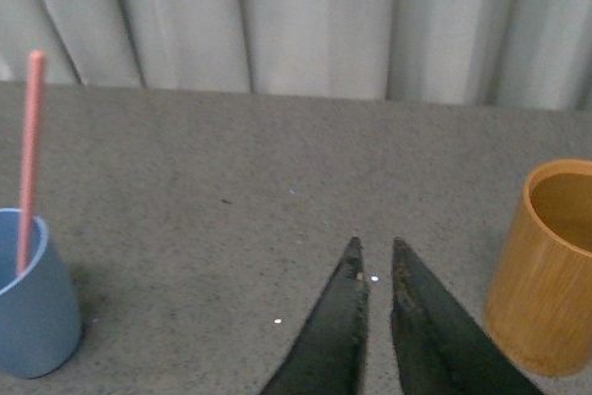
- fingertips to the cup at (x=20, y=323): 288 mm
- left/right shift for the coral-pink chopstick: Left: 178 mm
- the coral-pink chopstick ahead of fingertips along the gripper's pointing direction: 185 mm
